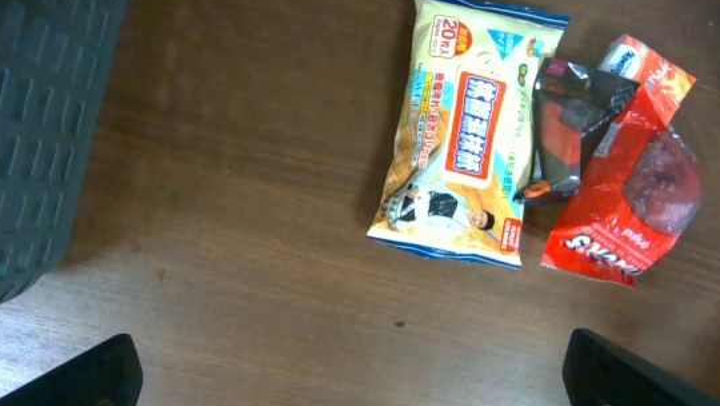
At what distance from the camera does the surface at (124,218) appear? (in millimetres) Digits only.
380
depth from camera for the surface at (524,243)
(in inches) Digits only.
15.6
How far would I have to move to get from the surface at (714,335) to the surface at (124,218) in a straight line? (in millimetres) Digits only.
550
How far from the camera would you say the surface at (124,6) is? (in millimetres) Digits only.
374
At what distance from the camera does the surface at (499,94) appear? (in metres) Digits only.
0.366
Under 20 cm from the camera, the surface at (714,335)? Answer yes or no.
No.
